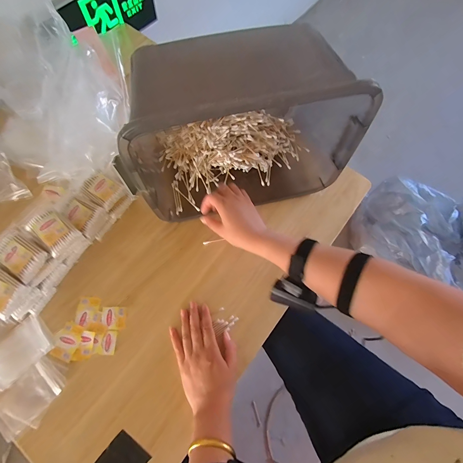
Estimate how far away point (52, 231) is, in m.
0.419
